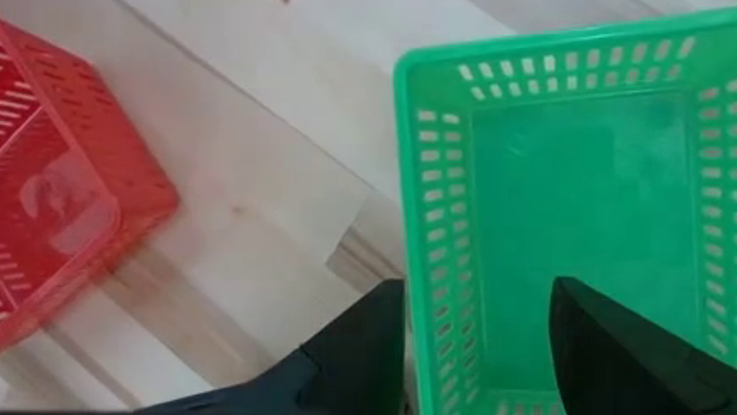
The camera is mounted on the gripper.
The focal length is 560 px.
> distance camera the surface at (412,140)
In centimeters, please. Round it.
~18 cm
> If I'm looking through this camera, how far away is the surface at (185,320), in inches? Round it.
~11 in
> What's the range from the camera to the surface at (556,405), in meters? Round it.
~0.22 m
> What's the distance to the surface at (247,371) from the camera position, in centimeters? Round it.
~28 cm
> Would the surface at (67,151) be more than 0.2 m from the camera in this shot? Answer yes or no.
yes
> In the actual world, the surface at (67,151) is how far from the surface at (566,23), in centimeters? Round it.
~25 cm
